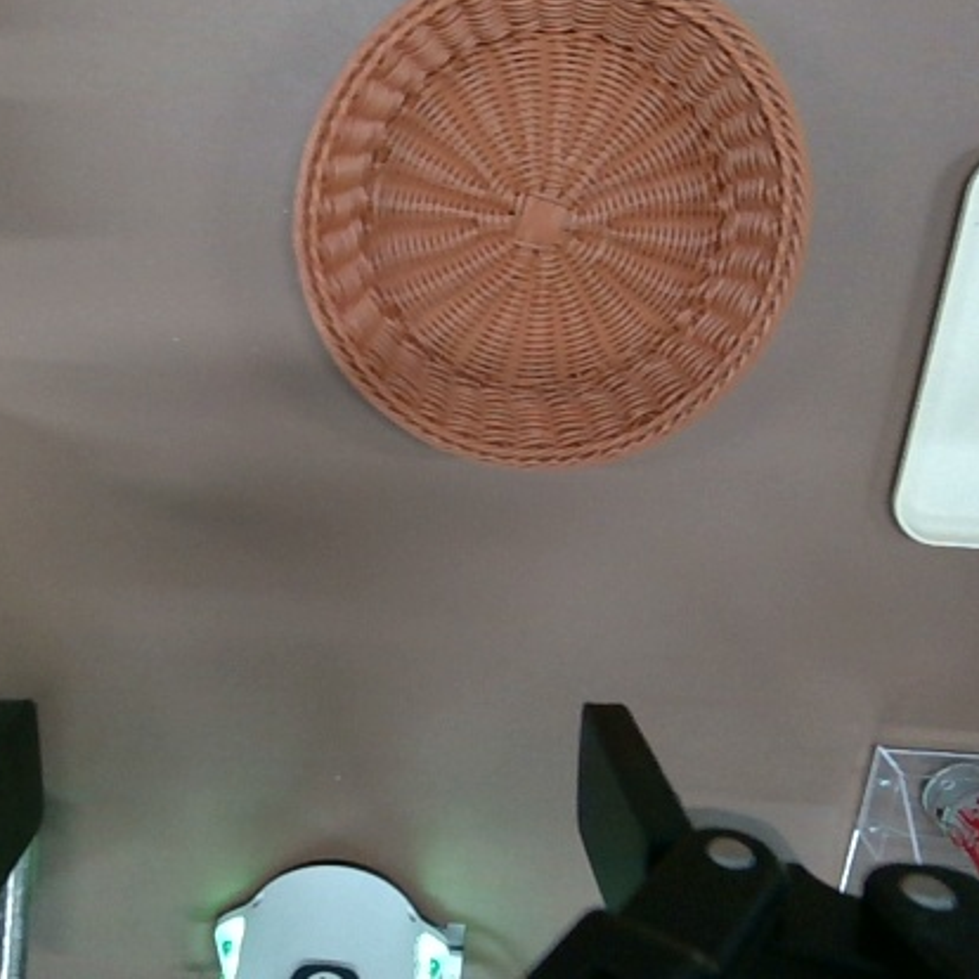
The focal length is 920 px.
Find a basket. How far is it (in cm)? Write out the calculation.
Pixel: (554, 204)
Opposite edges: (296, 206), (807, 206)
Apparent size = 807 − 296 = 511 px
True size ≈ 29.2 cm
Distance from the camera = focal length × true size ÷ apparent size = 920 × 29.2 ÷ 511 = 52.6 cm
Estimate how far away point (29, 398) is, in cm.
62.6
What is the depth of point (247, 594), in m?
0.663
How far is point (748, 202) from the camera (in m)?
0.542
